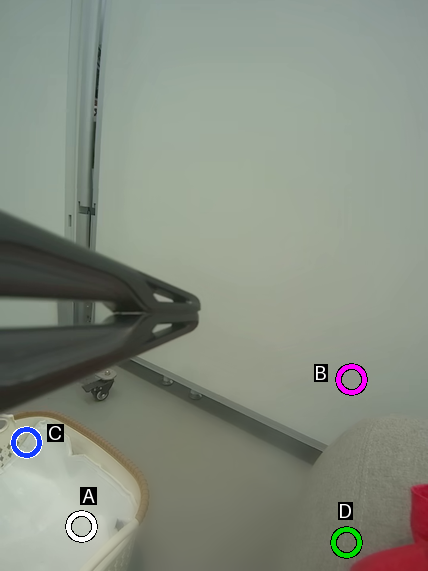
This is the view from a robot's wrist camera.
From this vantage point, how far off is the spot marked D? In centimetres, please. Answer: 16.7 cm
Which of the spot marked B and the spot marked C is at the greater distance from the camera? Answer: the spot marked B
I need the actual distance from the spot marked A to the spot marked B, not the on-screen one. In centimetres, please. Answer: 52.2 cm
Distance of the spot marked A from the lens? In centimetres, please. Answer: 38.6 cm
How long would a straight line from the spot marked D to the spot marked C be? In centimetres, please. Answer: 49.9 cm
